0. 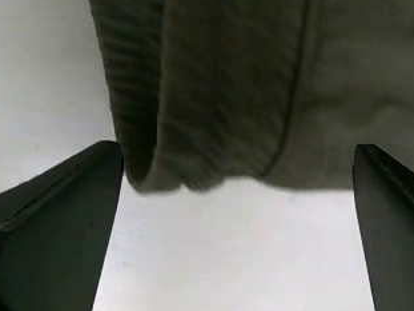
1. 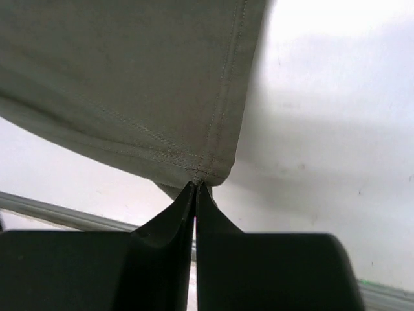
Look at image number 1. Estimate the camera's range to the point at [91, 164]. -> About 0.276 metres.
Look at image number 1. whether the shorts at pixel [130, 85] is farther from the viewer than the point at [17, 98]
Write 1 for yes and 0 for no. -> 0
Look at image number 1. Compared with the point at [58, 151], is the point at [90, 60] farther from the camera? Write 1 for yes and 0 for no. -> 0
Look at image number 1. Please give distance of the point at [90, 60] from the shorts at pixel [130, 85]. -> About 0.042 metres.
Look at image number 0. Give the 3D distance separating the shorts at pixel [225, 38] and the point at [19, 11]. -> About 0.073 metres.
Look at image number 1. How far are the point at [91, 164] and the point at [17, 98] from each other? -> About 0.094 metres.
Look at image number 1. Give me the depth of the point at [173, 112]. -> About 0.210 metres.
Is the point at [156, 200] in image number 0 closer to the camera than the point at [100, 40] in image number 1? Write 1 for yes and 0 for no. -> 0
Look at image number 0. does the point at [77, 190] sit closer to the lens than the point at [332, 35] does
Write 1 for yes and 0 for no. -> 1
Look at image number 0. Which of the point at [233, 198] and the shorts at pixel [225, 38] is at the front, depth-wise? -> The shorts at pixel [225, 38].
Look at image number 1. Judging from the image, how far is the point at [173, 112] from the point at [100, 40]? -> About 0.084 metres.
